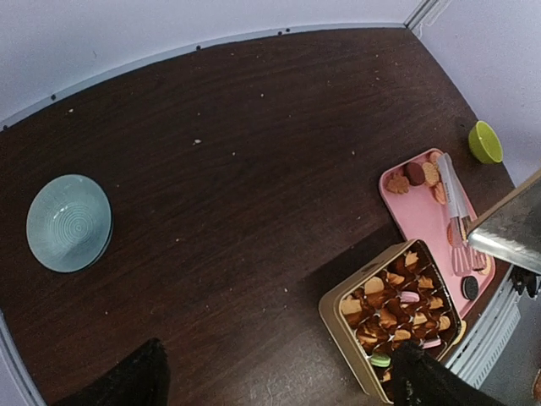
how far is the hand from the teal bowl at (70,216) at the finger tips
1) 62.0 centimetres 2) 31.8 centimetres
2
I need to center on the pink tray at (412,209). Shift left or right?
1) right 2) left
1
Distance the end effector must still advance to draw level with the pink tray?
1) 36.2 centimetres 2) 57.3 centimetres
1
